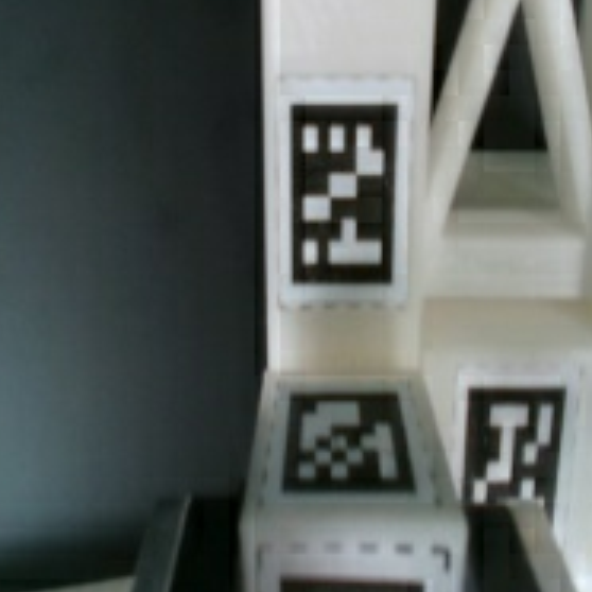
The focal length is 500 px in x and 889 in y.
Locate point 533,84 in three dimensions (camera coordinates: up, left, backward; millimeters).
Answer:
(44, -89, -185)

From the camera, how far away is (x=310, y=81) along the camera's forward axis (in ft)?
0.300

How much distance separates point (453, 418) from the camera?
0.343ft

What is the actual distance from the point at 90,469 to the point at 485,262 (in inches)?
7.30

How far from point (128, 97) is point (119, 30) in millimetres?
14

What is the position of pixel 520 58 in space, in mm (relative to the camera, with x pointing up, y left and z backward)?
(49, -83, -183)

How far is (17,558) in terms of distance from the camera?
240 millimetres

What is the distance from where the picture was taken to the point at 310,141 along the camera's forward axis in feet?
0.308

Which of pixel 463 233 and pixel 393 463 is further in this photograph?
pixel 463 233

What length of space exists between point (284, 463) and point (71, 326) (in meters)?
0.168

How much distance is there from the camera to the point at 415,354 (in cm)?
10.2

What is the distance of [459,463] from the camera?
107 mm

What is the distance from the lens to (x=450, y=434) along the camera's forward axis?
0.346ft

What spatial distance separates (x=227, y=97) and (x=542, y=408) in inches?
5.08

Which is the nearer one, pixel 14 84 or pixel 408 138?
pixel 408 138

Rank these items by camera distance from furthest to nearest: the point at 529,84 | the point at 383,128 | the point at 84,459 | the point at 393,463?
the point at 84,459
the point at 529,84
the point at 383,128
the point at 393,463

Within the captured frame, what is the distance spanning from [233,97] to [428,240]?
0.107m

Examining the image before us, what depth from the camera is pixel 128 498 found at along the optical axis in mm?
230

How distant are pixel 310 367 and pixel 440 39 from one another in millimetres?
113

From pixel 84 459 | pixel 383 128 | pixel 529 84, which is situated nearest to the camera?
pixel 383 128

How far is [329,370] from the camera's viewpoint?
0.342 ft

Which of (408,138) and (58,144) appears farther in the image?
(58,144)

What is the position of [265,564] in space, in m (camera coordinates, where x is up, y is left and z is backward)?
(-0.020, 0.004, -0.068)
